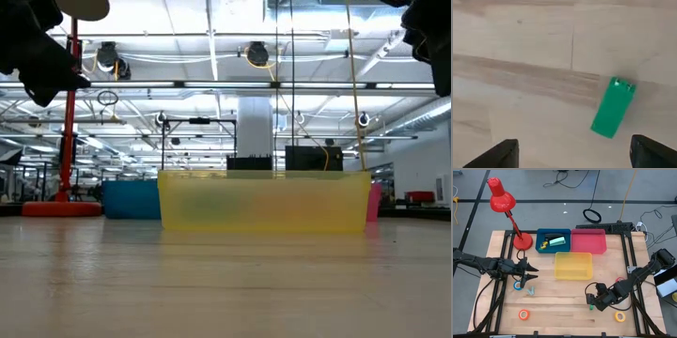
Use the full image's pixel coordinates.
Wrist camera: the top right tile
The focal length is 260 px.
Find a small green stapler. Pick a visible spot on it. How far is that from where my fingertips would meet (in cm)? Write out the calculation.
Where the fingertips would meet: pixel (574, 146), depth ≈ 10.9 cm
Small green stapler: pixel (613, 106), depth ≈ 16.7 cm
Ahead = object depth - fingertip depth = 16.7 - 10.9 = 5.8 cm
Right of the fingertips ≈ 3.1 cm
Down from the fingertips ≈ -1.6 cm
Straight-line distance = √(ahead² + right² + down²) = √(5.8² + 3.1² + (-1.6)²) = 6.8 cm
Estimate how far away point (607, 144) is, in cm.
20.2
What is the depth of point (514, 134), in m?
0.241
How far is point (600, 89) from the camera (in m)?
0.187
